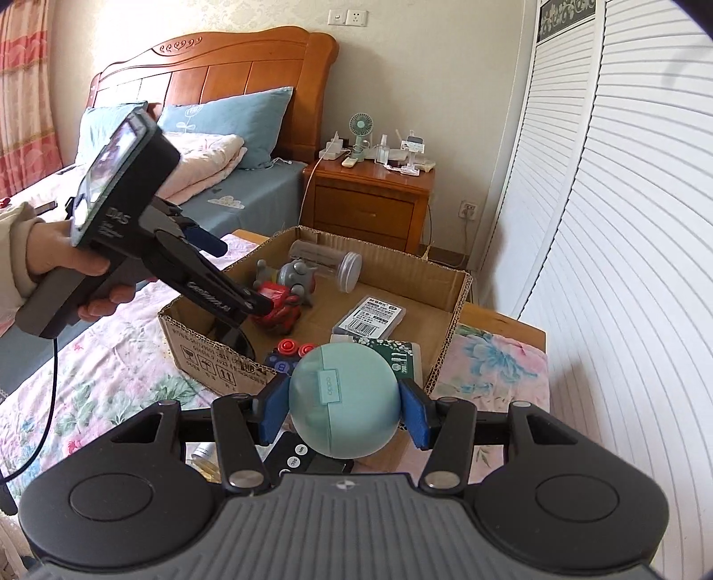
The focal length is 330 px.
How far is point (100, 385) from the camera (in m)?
0.29
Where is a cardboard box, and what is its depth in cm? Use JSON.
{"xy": [432, 292], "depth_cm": 41.7}
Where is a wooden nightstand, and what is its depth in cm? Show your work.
Location: (367, 202)
Edges: (309, 184), (426, 212)
Size in pixels = √((426 - 309)² + (212 - 184)²) = 120 px
True size ≈ 44.0 cm
Distance from the camera = focal length × true size / size in pixels = 330 × 44.0 / 120 = 121.0 cm
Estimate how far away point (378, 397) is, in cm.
12.3
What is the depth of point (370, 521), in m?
0.04
